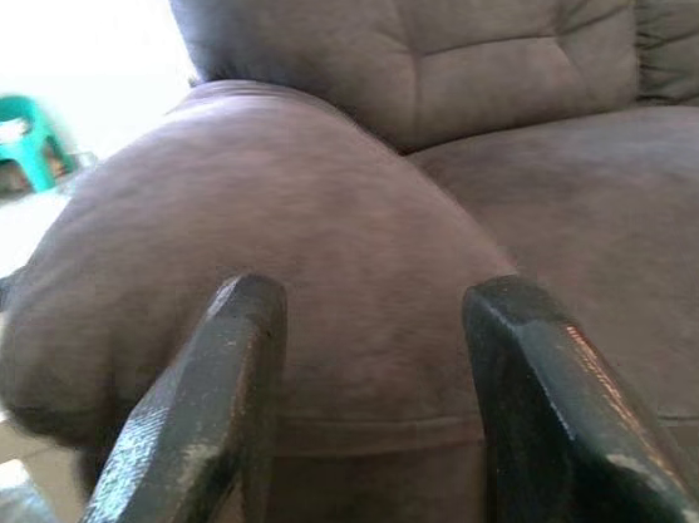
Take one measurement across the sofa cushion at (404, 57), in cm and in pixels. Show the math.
Actual size ~ 68.6 cm
Edge pixels: (192, 57), (635, 57)
Apparent size = 635 - 192 = 443 px
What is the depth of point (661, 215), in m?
0.403
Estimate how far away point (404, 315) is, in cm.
20.8
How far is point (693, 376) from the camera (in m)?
0.306
